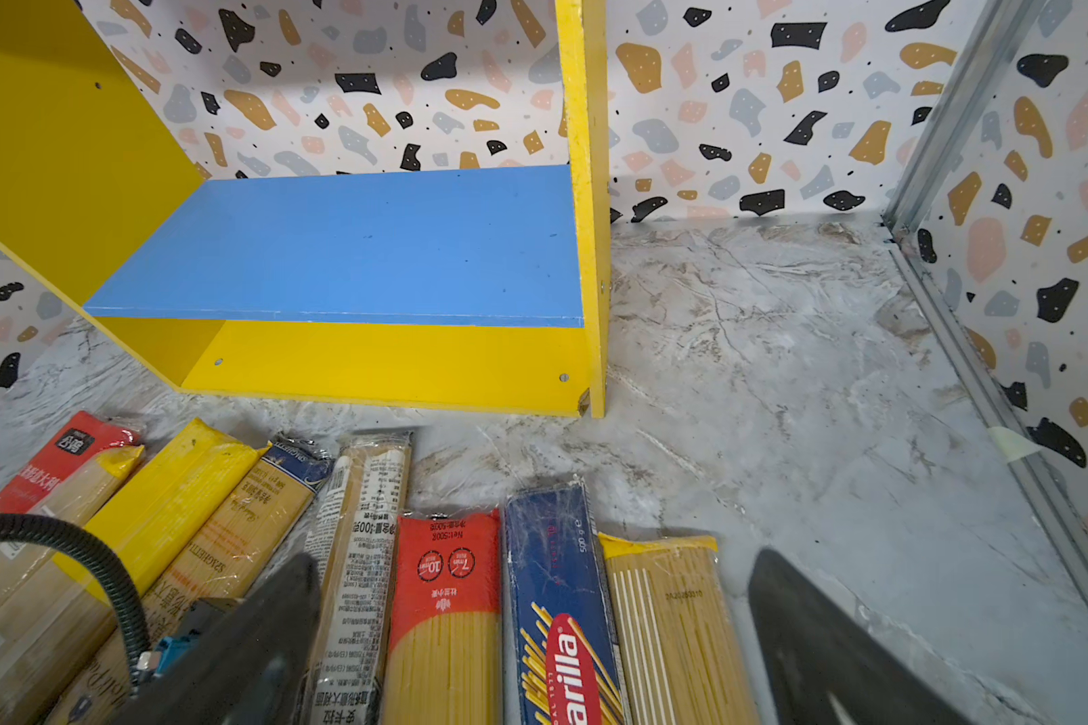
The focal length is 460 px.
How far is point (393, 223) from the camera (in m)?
0.46
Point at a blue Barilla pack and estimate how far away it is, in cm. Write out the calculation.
Pixel: (561, 619)
Opposite edges: (510, 611), (609, 600)
Size in the image = √((609 - 510)² + (611 - 600)²) = 100 px
Physical size ≈ 7.1 cm
Distance from the camera = focal length × physical size / size in the image = 460 × 7.1 / 100 = 32.7 cm
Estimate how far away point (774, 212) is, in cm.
61.5
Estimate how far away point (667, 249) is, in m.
0.58
